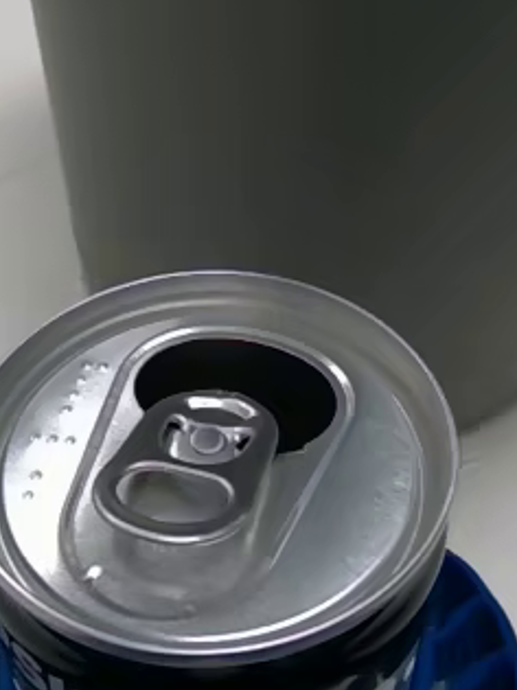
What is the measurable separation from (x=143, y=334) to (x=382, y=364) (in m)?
0.032

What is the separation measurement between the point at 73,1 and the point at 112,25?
0.034 feet

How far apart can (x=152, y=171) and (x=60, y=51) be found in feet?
0.099

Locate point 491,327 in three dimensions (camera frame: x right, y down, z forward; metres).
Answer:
(0.054, -0.004, 0.202)

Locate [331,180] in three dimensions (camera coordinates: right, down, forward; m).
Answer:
(0.014, -0.031, 0.158)

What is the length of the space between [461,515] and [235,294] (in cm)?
12.9

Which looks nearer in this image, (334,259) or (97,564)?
(97,564)

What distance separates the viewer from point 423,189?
15.9cm

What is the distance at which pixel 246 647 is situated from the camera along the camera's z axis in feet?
0.282

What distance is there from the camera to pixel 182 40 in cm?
14.3

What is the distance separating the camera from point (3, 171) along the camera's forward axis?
0.968ft

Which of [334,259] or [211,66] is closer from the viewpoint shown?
[211,66]

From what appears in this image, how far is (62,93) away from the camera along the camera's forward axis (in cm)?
17.9

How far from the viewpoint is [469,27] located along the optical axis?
13.1 centimetres

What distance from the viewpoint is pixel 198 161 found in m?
0.164

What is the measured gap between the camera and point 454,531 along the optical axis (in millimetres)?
223

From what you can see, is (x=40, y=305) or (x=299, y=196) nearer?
(x=299, y=196)
